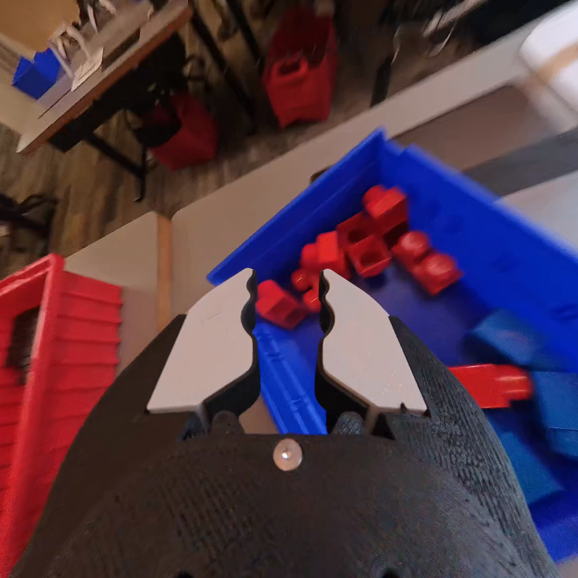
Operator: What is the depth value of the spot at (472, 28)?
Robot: Approximately 110.7cm.
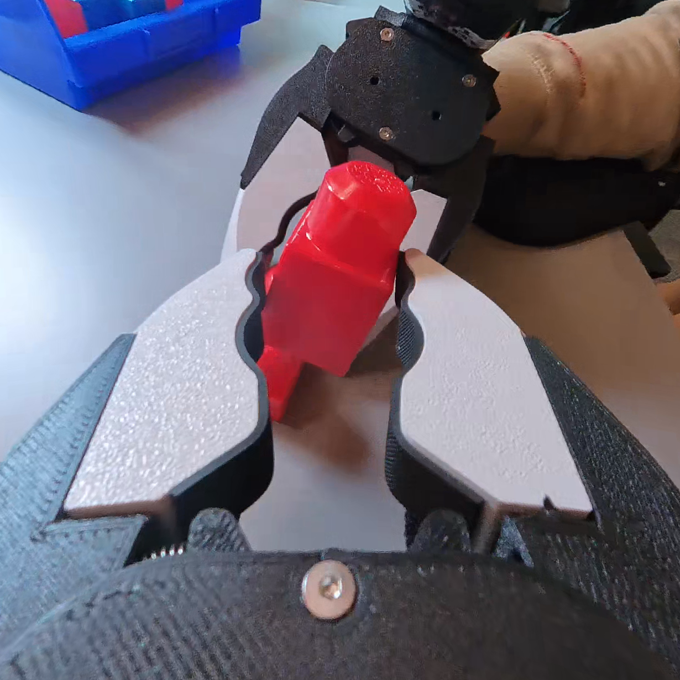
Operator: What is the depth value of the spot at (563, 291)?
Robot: Approximately 27.5cm.
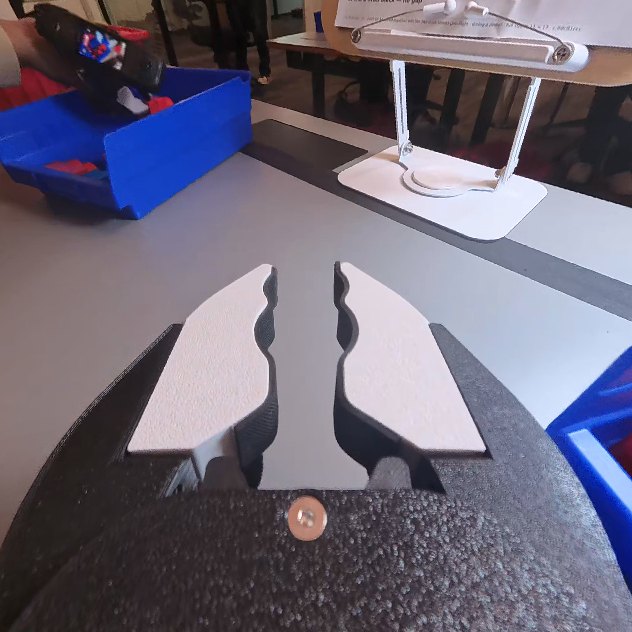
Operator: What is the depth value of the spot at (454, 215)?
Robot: Approximately 36.5cm.
